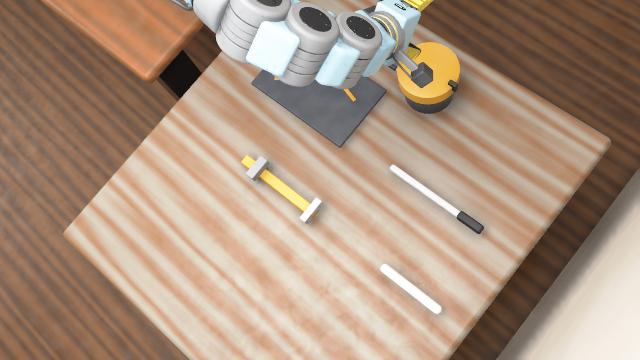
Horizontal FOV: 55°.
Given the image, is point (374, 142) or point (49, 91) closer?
point (374, 142)

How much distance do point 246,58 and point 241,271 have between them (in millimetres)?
585

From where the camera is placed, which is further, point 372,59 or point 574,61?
point 574,61

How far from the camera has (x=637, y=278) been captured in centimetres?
61.3

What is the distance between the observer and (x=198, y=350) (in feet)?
3.962

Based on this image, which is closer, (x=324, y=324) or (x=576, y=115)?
(x=324, y=324)

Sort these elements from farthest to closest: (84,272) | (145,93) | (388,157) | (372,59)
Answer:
(145,93), (84,272), (388,157), (372,59)

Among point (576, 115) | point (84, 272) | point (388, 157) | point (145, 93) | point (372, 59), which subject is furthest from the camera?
point (145, 93)

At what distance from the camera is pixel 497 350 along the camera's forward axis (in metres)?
1.800

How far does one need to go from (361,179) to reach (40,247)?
1448mm

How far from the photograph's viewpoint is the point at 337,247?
1217 mm

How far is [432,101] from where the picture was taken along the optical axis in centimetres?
119.0

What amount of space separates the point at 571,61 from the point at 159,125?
4.522 ft

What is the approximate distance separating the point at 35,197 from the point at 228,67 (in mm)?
1242

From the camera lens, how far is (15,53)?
246.9cm

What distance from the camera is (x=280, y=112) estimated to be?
133.1 cm

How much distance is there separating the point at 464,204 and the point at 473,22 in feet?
3.728

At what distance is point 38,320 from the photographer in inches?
82.74

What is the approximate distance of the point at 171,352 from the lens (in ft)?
6.499

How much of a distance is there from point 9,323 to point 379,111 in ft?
5.218

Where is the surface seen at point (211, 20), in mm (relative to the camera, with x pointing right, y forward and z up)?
(-133, 755, 196)

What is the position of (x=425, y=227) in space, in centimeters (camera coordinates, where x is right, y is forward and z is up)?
(20.6, 119.6, -9.3)

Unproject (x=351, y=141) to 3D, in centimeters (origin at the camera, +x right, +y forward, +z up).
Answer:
(6.6, 127.9, 8.0)
